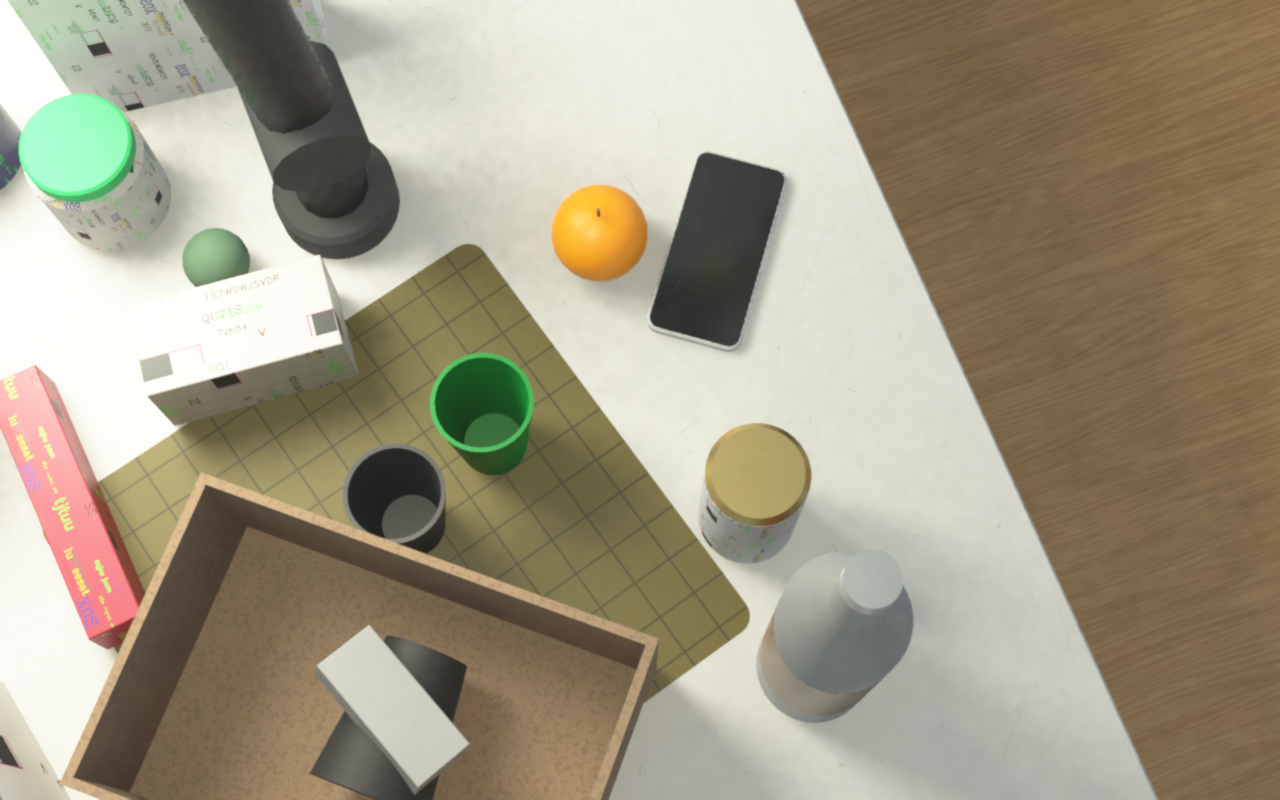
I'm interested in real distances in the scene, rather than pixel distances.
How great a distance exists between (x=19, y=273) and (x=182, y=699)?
1.092 ft

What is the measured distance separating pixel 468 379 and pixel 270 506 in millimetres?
158

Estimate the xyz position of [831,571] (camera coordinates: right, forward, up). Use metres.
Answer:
(0.104, 0.931, -0.094)

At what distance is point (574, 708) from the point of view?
3.694 ft

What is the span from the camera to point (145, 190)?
117.6 centimetres

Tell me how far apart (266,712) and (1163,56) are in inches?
53.57

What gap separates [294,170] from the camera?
108.1 cm

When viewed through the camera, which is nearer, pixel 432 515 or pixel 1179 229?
pixel 432 515

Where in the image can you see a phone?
(717, 251)

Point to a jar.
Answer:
(94, 172)

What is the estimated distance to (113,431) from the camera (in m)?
1.184

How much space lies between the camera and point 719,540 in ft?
3.666

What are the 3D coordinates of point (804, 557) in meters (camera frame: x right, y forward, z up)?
(0.112, 1.159, -0.107)

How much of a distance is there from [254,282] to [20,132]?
24.6cm

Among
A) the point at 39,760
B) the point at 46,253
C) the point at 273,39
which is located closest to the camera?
the point at 273,39

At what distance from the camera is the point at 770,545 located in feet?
3.636

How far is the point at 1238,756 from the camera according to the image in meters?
1.757

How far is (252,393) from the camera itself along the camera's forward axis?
1167 mm

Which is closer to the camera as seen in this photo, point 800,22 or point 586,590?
point 586,590
